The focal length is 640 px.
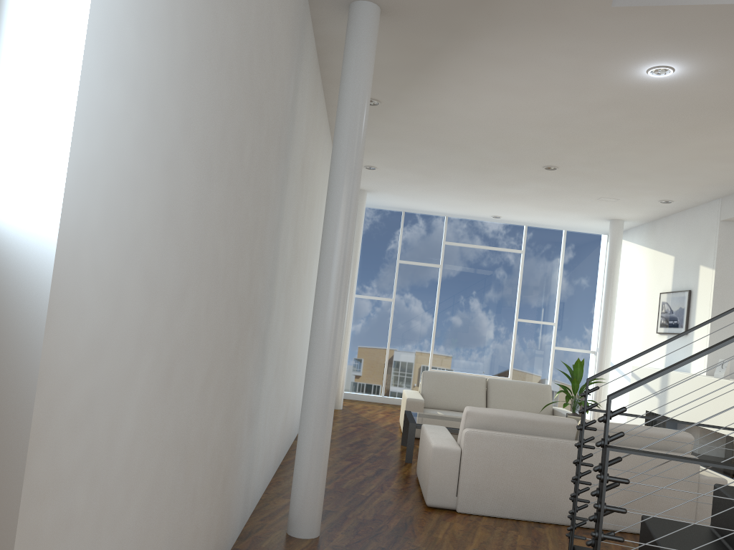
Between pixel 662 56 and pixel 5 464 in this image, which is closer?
pixel 5 464

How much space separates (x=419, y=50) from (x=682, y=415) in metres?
3.75

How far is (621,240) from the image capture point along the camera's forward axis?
6.98 meters

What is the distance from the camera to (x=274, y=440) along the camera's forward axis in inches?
141

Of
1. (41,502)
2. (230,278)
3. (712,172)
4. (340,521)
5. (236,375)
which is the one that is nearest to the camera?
(41,502)

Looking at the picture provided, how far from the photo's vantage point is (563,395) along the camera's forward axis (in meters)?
7.93

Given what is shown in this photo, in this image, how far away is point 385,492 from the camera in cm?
367

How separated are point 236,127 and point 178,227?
1.78ft

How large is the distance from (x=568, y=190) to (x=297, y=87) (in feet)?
12.3

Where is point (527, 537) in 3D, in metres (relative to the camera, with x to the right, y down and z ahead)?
(0.79, 1.21, 3.13)

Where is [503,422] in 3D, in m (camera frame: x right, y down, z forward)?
(0.75, 0.72, 3.50)

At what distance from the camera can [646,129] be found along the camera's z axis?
13.4ft

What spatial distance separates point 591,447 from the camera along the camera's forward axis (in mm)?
2649

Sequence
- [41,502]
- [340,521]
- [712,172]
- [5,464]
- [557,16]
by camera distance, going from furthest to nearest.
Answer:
[712,172], [340,521], [557,16], [41,502], [5,464]

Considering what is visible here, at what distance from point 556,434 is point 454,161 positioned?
268 centimetres

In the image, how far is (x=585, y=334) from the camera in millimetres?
7971

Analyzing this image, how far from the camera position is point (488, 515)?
3407 mm

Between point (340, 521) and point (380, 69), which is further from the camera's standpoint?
point (380, 69)

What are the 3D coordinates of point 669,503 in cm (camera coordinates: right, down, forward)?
(162, 114, 341)

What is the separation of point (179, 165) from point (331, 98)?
9.98 ft

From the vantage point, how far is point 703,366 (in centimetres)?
554

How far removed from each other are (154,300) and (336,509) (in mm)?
2262
